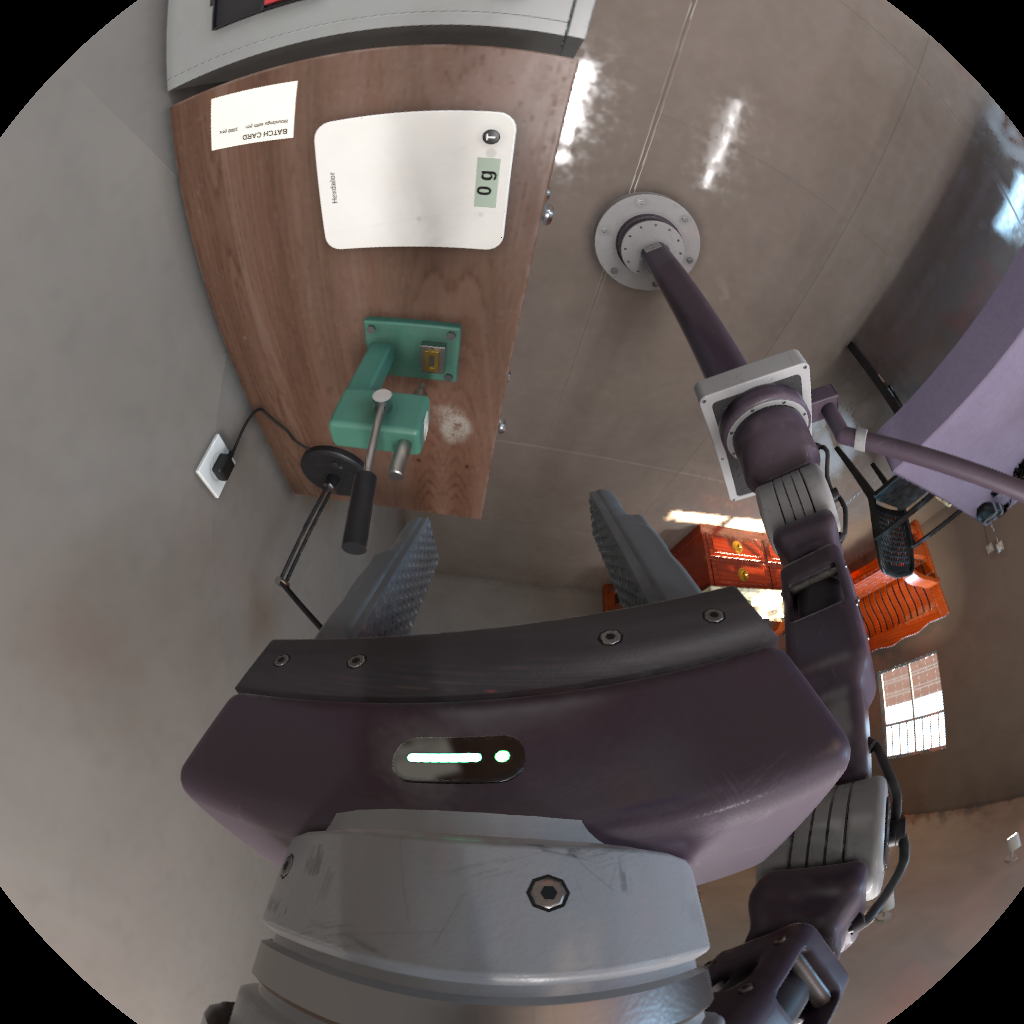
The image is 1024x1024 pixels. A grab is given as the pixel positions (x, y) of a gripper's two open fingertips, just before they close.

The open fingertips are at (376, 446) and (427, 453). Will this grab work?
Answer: Yes

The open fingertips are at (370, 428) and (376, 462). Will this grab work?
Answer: Yes

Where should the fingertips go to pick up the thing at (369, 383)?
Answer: [[378, 452], [426, 457]]

